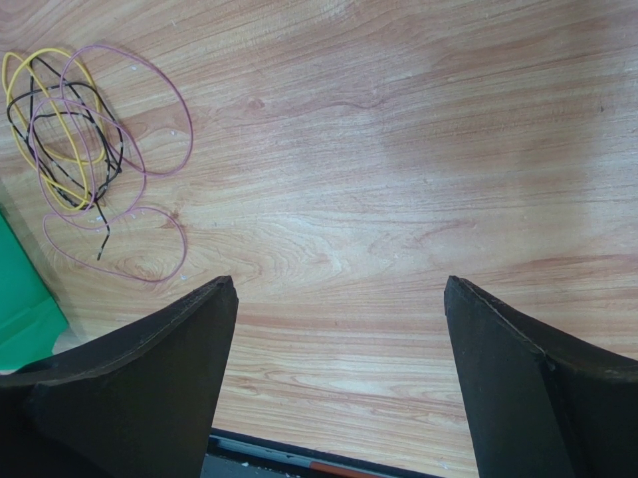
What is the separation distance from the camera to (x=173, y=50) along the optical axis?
226 millimetres

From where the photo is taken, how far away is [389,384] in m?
0.266

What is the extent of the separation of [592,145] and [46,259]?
0.420 meters

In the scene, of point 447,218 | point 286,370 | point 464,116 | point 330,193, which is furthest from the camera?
point 286,370

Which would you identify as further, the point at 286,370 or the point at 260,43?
the point at 286,370

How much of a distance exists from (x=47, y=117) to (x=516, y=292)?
1.031 feet

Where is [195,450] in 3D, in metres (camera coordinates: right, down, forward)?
(-0.032, 0.054, 0.111)

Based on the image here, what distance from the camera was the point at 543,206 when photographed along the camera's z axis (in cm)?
17.5

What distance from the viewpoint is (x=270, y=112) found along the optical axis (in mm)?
216

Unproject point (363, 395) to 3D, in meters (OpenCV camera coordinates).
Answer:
(0.030, 0.103, 0.281)

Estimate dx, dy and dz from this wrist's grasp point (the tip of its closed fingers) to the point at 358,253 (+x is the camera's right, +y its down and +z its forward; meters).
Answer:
(0.014, -0.009, 0.081)

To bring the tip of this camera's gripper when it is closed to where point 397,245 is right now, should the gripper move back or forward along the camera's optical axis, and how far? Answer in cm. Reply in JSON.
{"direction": "forward", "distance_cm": 6.8}

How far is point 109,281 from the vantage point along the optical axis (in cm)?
35.9

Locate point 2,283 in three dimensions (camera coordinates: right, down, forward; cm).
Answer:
(-27.2, 3.9, 38.0)

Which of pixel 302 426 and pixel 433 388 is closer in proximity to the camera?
pixel 433 388

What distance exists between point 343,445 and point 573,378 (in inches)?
11.27

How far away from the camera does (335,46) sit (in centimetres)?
18.5

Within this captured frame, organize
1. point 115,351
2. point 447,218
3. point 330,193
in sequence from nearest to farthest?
1. point 115,351
2. point 447,218
3. point 330,193

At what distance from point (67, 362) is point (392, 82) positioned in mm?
156

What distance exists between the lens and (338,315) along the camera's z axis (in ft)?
0.846

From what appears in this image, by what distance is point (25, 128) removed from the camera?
314mm

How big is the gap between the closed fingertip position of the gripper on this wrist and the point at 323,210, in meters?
0.085

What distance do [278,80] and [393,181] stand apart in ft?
0.240

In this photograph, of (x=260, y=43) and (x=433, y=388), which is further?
(x=433, y=388)

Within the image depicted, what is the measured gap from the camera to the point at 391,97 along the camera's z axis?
18.5 cm

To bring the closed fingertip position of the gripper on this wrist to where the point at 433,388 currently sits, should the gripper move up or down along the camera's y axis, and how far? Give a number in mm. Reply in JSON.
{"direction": "down", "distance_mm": 72}

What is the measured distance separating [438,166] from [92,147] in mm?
230
